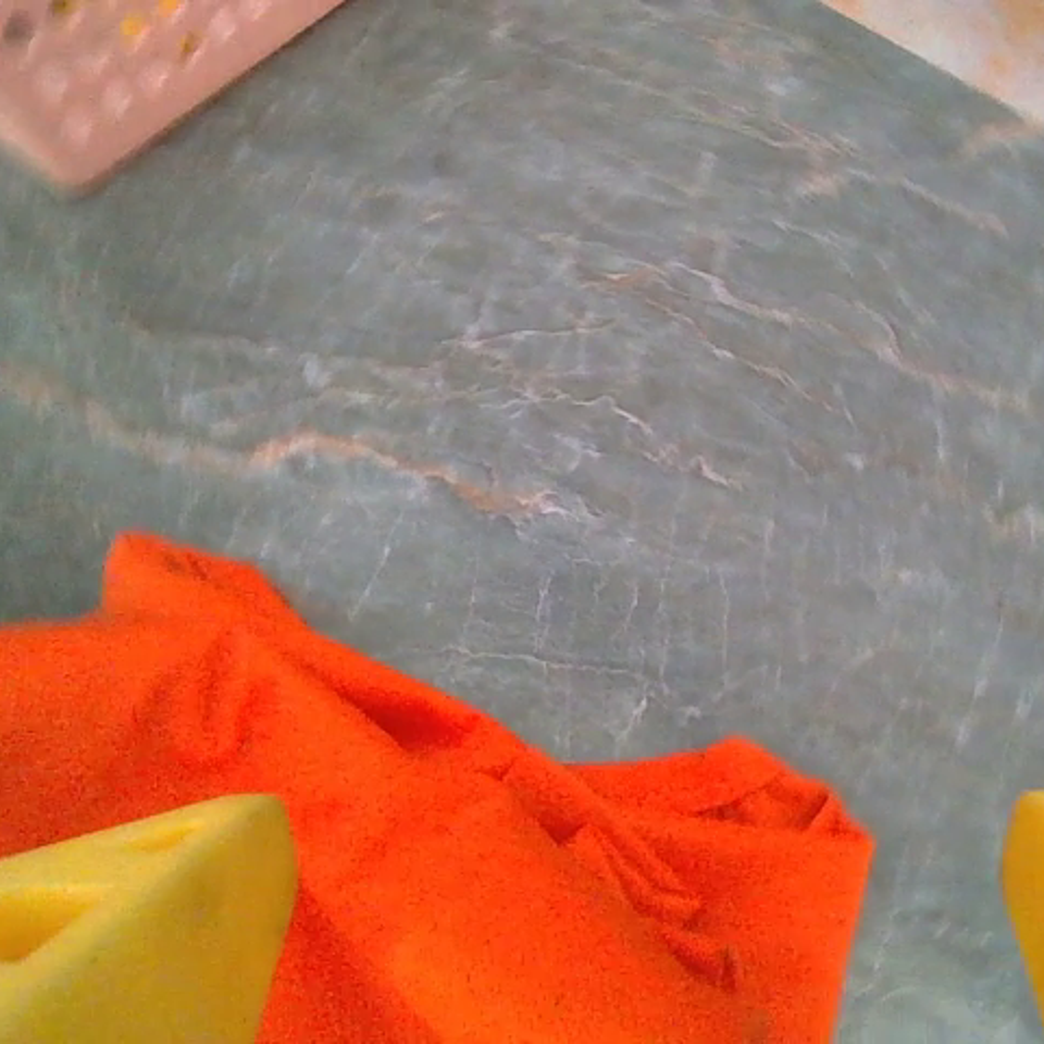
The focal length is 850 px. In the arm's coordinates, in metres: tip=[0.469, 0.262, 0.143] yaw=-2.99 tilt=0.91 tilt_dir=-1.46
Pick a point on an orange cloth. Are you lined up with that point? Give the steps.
Orange cloth: at (499, 892)
Where the gripper would land if it went straight down: (625, 884)
Error right in the image ≈ -0.023 m
Error up in the image ≈ -0.004 m
Image right, in the arm's axes = (cos(yaw), sin(yaw)) = (cos(-2.99), sin(-2.99)) = (-0.989, -0.151)
Image up, in the arm's axes = (-sin(yaw), cos(yaw)) = (0.151, -0.989)
Move = error right * image right + error up * image up = -0.023 * (-0.989, -0.151) + (-0.004) * (0.151, -0.989) = (0.022, 0.007) m
Target = tip + move = (0.469, 0.262) + (0.022, 0.007) = (0.491, 0.269) m
Length of the move = sqrt(0.022^2 + 0.007^2) = 0.023 m
Lined up (within 0.02 m)? 0.023 >= 0.02, so no
